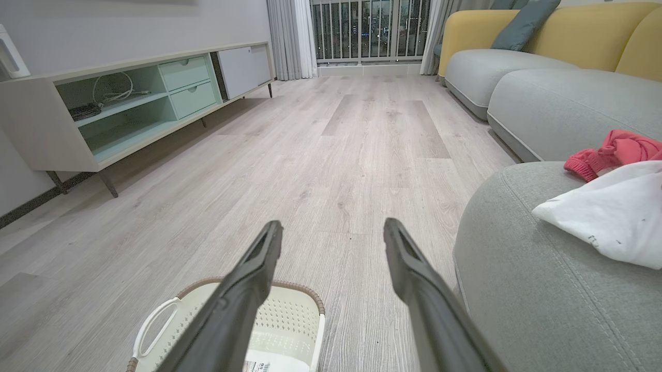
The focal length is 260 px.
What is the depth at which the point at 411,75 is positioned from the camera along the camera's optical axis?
12.077 feet

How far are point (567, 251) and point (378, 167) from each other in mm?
1008

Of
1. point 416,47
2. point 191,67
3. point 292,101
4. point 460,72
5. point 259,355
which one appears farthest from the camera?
point 416,47

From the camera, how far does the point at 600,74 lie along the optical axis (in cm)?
107.4

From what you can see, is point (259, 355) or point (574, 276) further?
point (259, 355)

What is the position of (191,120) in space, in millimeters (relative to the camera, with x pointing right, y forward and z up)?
(-856, 1583, 410)

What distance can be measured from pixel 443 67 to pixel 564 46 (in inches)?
50.07

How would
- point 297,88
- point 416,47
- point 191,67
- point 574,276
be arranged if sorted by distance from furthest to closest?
point 416,47 > point 297,88 > point 191,67 > point 574,276

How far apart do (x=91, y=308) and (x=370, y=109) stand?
2124 mm

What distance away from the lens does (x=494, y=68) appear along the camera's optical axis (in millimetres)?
1593

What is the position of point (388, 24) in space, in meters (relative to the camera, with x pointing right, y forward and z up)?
(0.890, 3.920, 2.490)

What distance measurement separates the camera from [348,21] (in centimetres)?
390.5

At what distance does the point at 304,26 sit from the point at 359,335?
3.966 metres

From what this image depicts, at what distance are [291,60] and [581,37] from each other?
10.553ft

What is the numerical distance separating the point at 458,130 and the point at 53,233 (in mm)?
2122

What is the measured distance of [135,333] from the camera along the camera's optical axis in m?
0.609

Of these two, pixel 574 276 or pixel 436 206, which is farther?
pixel 436 206

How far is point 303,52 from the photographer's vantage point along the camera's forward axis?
3.734m

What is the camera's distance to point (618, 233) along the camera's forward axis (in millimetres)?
243

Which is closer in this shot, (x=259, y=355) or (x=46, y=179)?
(x=259, y=355)

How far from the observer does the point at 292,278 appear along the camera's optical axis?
0.720 m

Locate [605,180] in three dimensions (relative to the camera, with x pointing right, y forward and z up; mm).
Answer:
(325, 293, 8)

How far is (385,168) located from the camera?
4.163 feet
